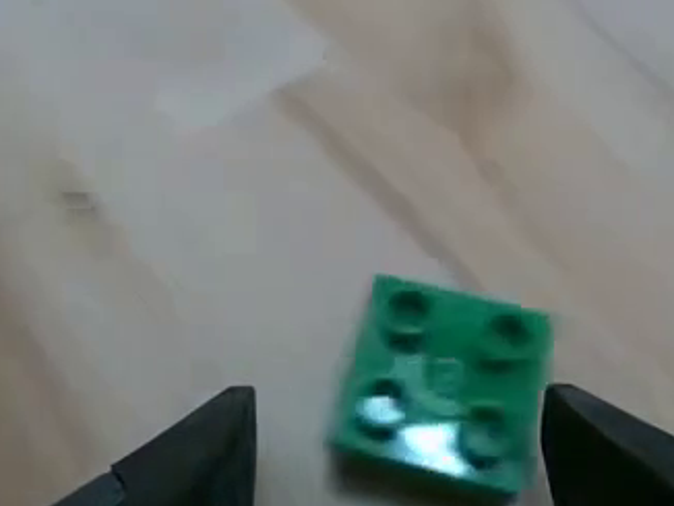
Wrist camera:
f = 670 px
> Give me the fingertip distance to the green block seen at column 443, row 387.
0.3 inches, roughly.
